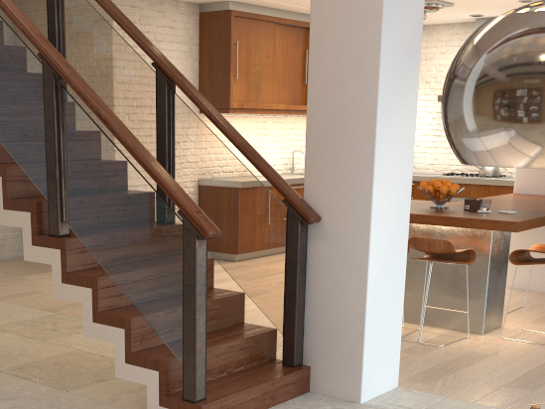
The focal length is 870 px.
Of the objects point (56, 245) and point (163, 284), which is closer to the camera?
point (163, 284)

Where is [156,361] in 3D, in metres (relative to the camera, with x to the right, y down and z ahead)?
(-0.61, 0.81, 4.44)

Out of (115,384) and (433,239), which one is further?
(433,239)

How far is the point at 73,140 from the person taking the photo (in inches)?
187

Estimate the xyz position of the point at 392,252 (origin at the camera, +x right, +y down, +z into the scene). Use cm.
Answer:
(68, 28, 503)

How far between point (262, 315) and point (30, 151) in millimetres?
2858

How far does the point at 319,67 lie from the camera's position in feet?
16.2

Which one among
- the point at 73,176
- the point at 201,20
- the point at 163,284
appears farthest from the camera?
the point at 201,20

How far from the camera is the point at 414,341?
21.0 feet

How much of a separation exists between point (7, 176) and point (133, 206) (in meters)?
0.99

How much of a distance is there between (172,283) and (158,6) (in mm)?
5707

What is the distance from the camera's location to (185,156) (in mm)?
5481

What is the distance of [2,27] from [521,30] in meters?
4.34

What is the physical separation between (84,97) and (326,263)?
5.26ft

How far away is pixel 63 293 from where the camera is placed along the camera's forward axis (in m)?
4.84

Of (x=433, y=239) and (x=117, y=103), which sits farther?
(x=433, y=239)

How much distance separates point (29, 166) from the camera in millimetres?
4992

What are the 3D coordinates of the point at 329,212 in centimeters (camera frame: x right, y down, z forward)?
(31, 5, 496)

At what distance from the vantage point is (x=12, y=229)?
995 cm

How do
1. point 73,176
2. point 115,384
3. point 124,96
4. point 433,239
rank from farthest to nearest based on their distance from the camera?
point 433,239 > point 124,96 > point 115,384 > point 73,176

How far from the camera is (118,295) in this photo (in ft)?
15.7

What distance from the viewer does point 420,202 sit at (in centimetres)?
755

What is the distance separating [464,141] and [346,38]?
3686 millimetres
